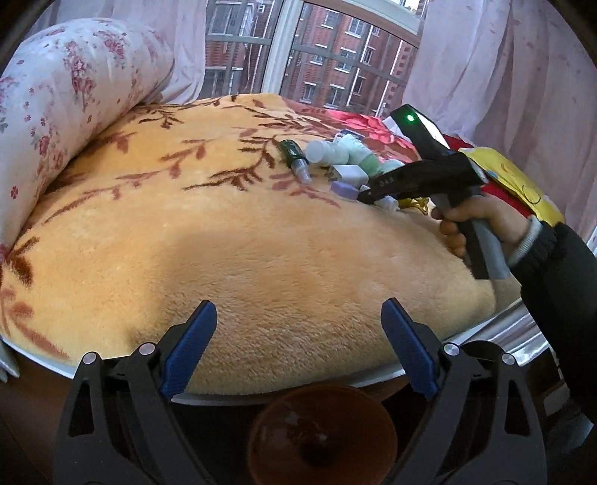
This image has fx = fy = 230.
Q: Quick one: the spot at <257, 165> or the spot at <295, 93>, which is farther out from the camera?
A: The spot at <295, 93>, by depth.
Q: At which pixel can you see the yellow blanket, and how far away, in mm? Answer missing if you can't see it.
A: <223, 243>, 158 millimetres
